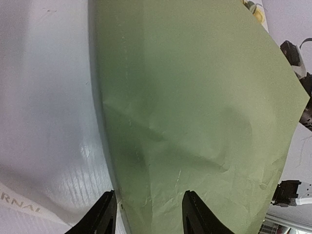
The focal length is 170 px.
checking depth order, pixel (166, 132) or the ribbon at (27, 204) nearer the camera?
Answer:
the ribbon at (27, 204)
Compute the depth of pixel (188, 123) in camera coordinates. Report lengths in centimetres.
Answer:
18 cm
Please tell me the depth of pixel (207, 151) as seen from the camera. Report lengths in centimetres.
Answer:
20 cm
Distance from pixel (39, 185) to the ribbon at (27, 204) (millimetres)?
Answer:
22 mm
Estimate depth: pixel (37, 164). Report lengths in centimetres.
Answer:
10 cm
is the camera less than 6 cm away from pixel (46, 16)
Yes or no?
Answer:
no
